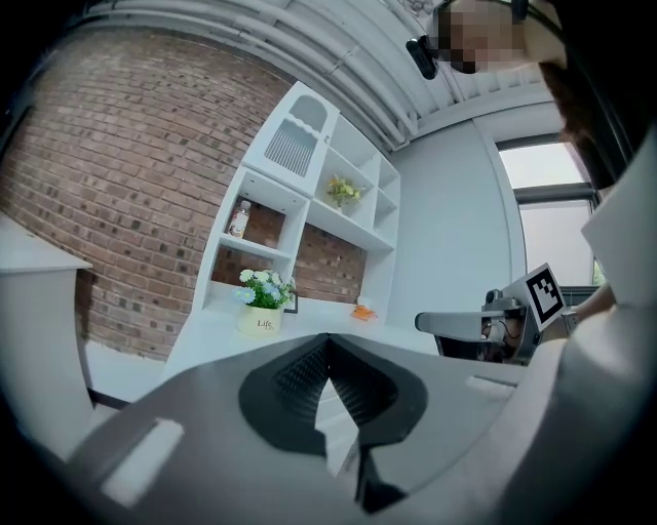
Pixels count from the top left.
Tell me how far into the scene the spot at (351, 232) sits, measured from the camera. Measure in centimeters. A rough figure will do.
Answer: About 90 centimeters from the camera.
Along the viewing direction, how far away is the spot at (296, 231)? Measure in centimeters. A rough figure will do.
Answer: Its depth is about 61 centimeters.
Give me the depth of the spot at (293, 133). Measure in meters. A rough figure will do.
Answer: Roughly 0.55 meters from the viewpoint.
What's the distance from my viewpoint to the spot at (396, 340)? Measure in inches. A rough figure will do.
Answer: Around 24 inches.
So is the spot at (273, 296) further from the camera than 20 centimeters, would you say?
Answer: yes
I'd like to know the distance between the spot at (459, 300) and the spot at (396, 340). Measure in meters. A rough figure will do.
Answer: It comes to 0.67 meters.
